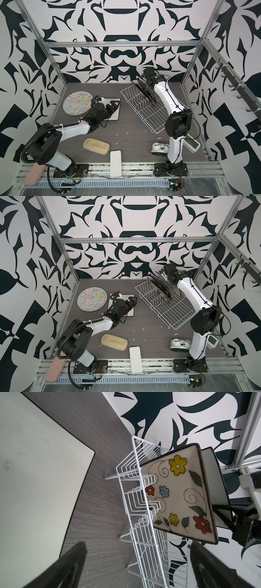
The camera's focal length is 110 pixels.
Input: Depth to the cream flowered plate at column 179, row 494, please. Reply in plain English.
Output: Close to 0.281 m.
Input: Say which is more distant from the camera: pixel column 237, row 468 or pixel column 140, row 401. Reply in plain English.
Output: Pixel column 237, row 468, I'd say.
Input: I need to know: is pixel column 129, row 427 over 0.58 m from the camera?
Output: no
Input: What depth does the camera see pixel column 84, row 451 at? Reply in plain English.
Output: 0.217 m from the camera.
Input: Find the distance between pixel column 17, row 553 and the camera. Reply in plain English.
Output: It's 0.142 m away.
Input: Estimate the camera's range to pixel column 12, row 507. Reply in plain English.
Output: Close to 0.143 m.
